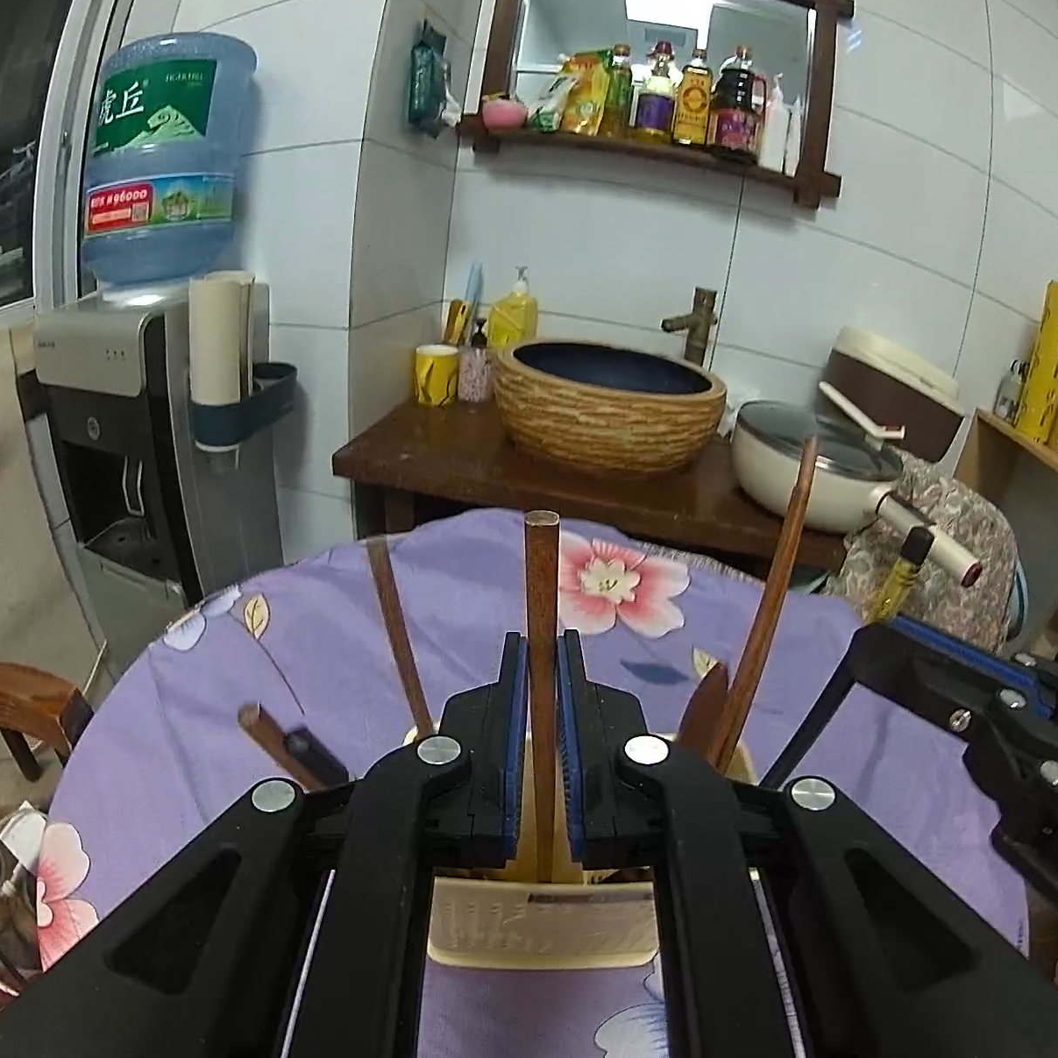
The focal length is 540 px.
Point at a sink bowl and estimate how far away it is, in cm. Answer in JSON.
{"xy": [609, 406], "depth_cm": 71.3}
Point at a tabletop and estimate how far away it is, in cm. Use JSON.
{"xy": [212, 707], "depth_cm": 34.1}
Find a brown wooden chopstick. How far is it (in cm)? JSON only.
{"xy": [540, 584], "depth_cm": 12.1}
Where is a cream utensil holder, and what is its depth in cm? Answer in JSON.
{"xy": [536, 926], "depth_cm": 17.3}
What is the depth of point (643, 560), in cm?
56.5
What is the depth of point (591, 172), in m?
0.938
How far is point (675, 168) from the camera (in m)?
0.906
